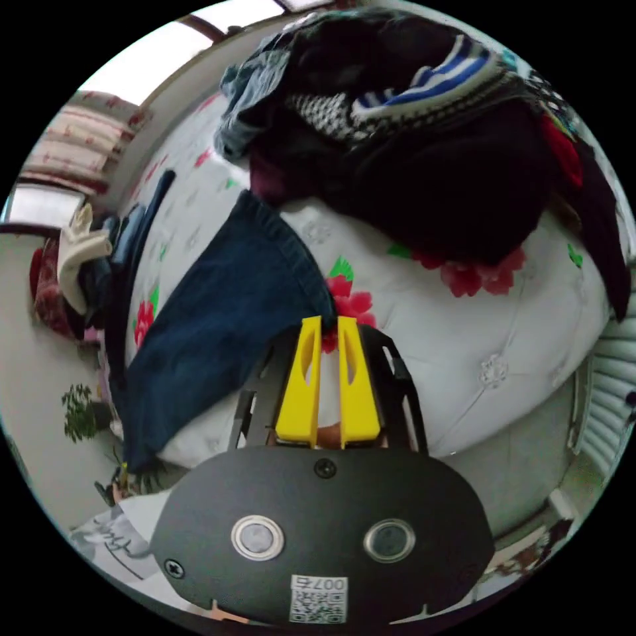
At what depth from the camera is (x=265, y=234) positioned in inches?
8.63

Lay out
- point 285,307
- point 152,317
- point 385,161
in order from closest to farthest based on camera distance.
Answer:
point 385,161
point 285,307
point 152,317

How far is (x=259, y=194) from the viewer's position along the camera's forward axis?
20.7 centimetres

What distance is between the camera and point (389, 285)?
0.561ft

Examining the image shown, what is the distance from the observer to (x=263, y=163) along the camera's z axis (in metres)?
0.192

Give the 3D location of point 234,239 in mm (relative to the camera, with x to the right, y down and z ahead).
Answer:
(-120, -121, 232)

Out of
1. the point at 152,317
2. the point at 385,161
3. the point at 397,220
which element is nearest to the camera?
the point at 385,161

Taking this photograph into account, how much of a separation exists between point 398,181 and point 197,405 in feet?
1.221

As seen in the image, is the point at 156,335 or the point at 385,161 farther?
the point at 156,335

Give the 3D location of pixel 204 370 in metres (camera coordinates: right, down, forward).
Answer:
(-0.169, 0.065, 0.240)

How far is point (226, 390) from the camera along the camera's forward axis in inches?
9.17

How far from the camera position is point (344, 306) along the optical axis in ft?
0.606

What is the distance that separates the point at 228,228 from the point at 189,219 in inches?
6.59

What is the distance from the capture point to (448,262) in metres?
0.150

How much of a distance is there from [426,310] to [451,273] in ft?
0.147

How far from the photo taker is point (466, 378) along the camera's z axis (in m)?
0.140

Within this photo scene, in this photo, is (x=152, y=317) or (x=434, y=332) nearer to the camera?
(x=434, y=332)

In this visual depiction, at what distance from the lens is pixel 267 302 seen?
8.41 inches

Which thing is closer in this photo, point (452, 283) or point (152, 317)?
point (452, 283)

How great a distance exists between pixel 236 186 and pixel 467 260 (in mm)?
352

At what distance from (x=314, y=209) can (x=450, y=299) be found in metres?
0.177

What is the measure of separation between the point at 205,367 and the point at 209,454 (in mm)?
172

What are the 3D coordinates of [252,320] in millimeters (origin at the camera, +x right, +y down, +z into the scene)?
(-82, -6, 217)
